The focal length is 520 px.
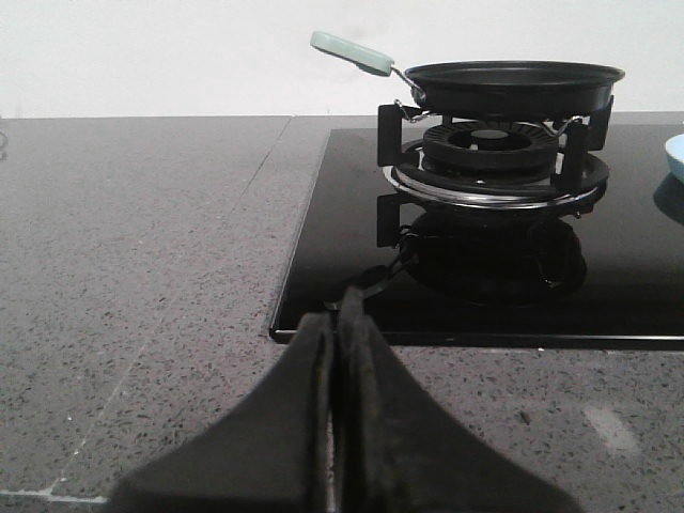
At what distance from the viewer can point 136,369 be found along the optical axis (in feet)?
0.774

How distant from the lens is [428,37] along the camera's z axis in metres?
0.672

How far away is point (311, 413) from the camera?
0.076m

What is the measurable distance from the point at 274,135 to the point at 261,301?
0.375 metres

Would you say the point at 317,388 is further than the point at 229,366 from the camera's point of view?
No

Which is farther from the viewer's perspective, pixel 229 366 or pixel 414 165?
pixel 414 165

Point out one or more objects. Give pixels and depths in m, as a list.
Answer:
- speckled grey tabletop (139, 268): 0.324 m

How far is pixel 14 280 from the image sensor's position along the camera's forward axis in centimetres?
31.5

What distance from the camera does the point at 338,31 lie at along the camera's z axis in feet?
2.206

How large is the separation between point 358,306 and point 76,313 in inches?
8.26

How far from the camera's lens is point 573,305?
268 millimetres

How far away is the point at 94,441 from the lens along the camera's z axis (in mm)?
198

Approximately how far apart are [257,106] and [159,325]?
0.501 metres

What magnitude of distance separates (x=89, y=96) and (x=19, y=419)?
60.8 centimetres

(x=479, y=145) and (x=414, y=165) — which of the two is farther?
(x=414, y=165)

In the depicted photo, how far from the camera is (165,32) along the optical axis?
678 mm

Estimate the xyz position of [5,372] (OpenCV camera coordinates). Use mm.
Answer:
(-151, 62, 236)

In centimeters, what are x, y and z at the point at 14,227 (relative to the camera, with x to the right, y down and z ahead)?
(-24.1, -0.4, 38.8)
